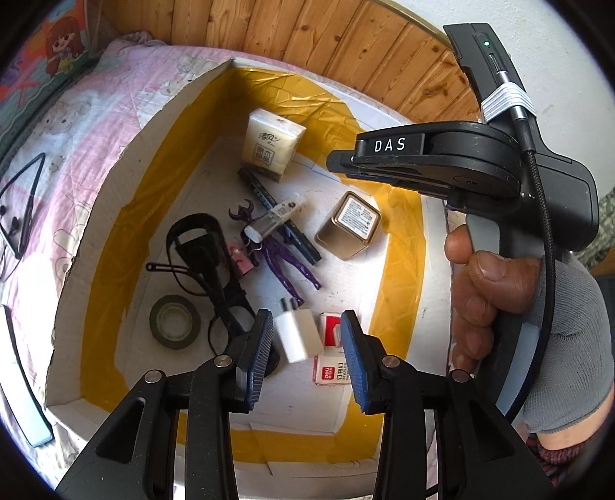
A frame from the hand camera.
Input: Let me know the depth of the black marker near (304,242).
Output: Somewhere near 24.2 centimetres.
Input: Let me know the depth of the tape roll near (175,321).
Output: Somewhere near 18.5 centimetres.
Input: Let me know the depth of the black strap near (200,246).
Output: Somewhere near 19.4 centimetres.
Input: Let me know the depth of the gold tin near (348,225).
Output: Somewhere near 22.1 centimetres.
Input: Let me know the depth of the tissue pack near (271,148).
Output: Somewhere near 22.3 centimetres.
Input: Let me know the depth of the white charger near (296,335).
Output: Somewhere near 19.6 centimetres.
